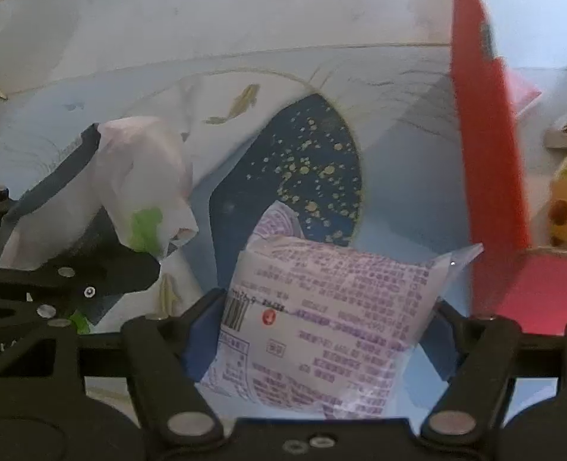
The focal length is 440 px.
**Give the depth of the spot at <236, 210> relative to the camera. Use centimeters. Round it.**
The spot at <236, 210> sits about 28 cm away.

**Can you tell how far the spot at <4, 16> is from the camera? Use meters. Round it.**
0.59 m from the camera.

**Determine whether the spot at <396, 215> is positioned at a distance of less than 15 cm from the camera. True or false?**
False.

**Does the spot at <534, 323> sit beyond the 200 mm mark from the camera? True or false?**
False.

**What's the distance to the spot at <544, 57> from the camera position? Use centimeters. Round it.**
It's 25 cm away.

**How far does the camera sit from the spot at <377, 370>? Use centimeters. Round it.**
Approximately 11 cm.

